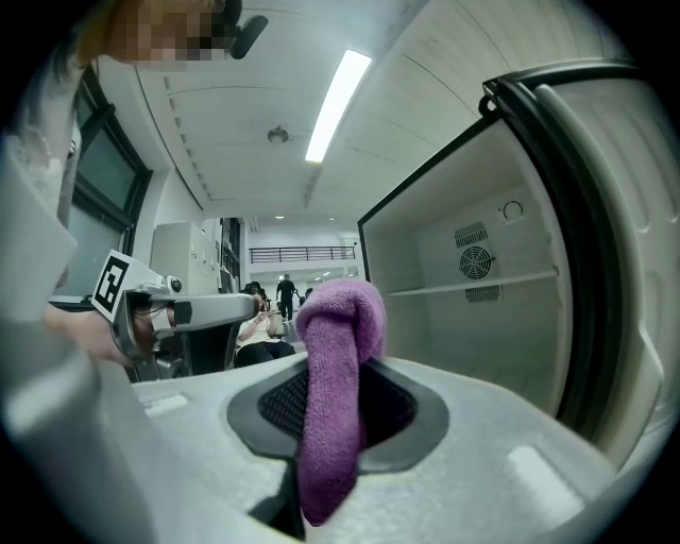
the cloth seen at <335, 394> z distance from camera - 6.8cm
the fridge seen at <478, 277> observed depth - 32.4cm
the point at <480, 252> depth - 31.7cm
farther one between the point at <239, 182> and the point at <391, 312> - The point at <239, 182>
